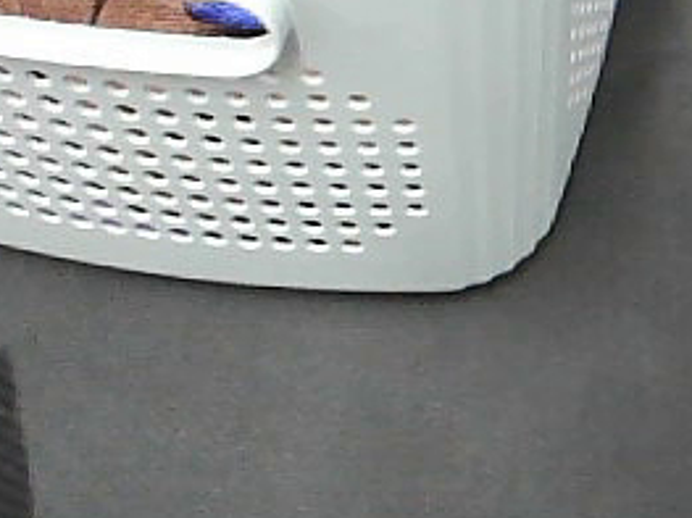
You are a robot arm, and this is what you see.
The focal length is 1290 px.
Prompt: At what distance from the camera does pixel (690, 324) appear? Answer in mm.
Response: approximately 399mm

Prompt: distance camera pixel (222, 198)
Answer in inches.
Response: approximately 14.6in

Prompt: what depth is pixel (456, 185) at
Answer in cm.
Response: approximately 35.5cm

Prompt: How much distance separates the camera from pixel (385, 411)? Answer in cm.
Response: approximately 39.9cm

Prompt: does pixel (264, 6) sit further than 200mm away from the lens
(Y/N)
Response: Y

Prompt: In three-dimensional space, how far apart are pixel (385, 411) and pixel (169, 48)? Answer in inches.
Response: approximately 5.5in

